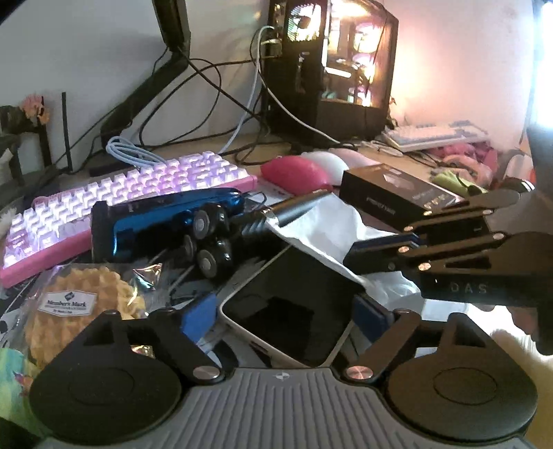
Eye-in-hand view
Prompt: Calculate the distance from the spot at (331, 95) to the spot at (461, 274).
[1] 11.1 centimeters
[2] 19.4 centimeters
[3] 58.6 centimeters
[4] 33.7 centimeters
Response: [3]

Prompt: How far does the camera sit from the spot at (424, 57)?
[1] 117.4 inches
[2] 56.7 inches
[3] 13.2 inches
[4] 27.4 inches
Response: [4]

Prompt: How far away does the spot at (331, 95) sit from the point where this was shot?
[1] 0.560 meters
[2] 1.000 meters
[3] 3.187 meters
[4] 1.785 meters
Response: [1]

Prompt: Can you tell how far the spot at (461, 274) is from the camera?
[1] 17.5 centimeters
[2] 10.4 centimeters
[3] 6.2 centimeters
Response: [2]

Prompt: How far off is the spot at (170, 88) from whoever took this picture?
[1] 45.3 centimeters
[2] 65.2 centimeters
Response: [1]

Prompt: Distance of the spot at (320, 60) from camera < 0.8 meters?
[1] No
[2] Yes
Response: [2]

